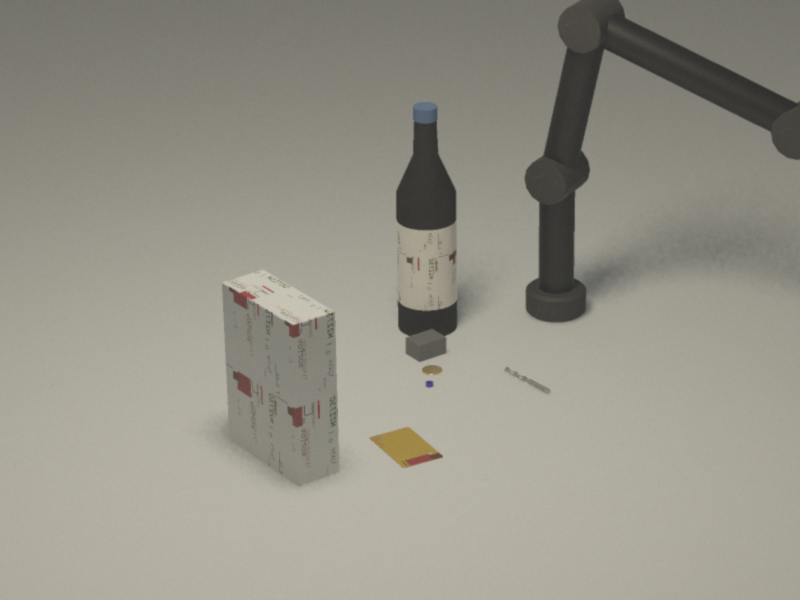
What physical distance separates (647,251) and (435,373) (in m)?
0.46

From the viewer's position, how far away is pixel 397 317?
3.42 m

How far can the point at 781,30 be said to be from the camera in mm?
4385

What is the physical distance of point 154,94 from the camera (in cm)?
416.0

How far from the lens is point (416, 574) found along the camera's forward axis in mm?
2840

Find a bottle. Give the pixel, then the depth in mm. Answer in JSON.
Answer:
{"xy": [426, 234], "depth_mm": 3296}

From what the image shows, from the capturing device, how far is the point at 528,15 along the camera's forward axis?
4472 mm

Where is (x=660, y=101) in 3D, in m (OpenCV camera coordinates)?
(0.404, -0.308, 4.099)

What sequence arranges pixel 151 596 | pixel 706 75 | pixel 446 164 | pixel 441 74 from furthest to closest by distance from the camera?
pixel 441 74, pixel 446 164, pixel 706 75, pixel 151 596

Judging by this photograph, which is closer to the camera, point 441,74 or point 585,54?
point 585,54

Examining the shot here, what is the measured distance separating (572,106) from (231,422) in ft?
1.92

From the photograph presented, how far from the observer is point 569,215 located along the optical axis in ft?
10.99

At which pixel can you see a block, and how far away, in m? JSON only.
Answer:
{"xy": [425, 345], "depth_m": 3.294}

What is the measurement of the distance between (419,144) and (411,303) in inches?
8.26

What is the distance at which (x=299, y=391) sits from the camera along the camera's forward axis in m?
2.97

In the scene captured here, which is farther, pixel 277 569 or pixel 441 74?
pixel 441 74

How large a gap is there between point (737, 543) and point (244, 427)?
1.952 ft

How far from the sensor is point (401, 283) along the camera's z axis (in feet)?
10.97

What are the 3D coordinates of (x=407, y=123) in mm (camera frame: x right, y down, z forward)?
(11, -269, 4031)
